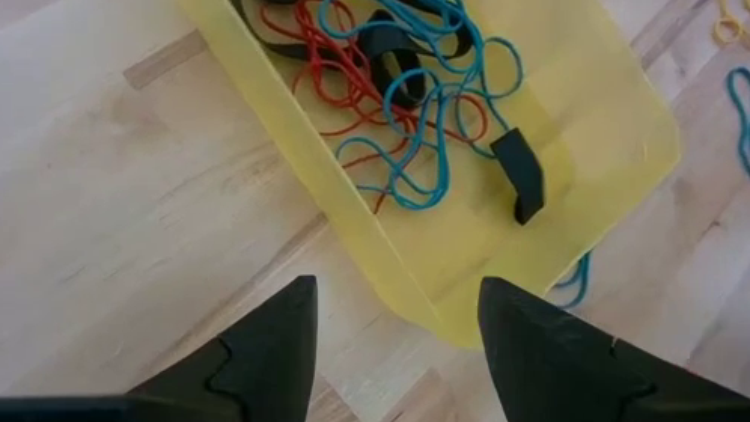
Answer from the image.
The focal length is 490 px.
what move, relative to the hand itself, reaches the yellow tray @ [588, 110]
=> Right 14.6cm / up 0.8cm / forward 23.6cm
